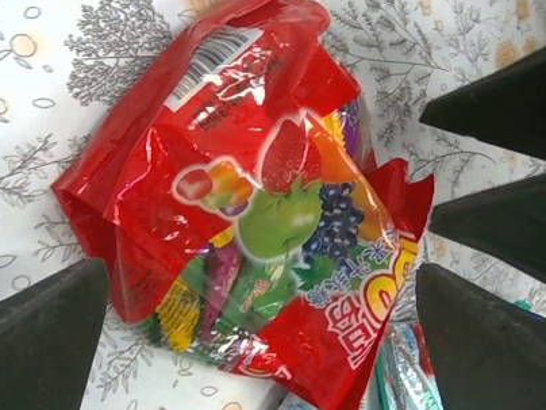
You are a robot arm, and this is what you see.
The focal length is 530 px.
What is the distance between the camera and pixel <8, 203> (meters)? Leave out the unit. Answer: 0.198
How far does pixel <261, 2> lie from the point of view of this shot (meters)? Leave out the unit. Answer: 0.211
Any idea how far pixel <157, 150> is from pixel <152, 343> (meters)? Leave out the unit. Answer: 0.093
